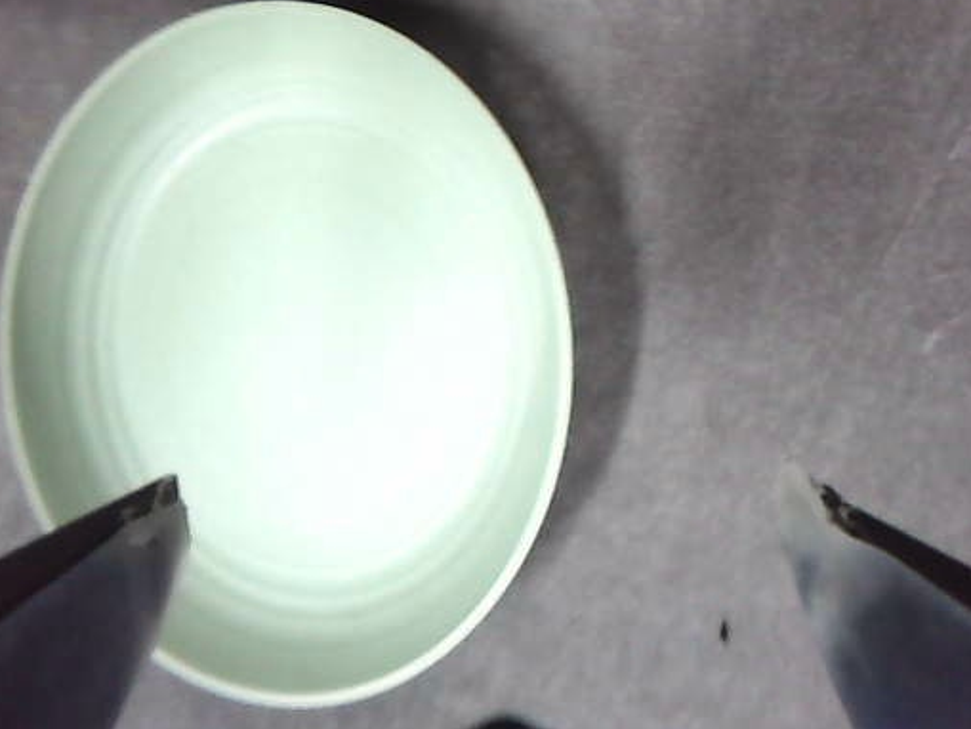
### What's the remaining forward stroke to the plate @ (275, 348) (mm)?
About 132 millimeters.

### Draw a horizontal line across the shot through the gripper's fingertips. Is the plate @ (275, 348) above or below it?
The plate @ (275, 348) appears above the gripper's fingertips in the shot.

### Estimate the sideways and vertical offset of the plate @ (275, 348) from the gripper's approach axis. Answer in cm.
The in-plane displacement from the gripper axis to the plate @ (275, 348) amounts to 6.6 centimeters left and 2.9 centimeters down.

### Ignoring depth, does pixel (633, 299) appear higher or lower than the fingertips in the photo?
In the photo, pixel (633, 299) appears higher than the fingertips.

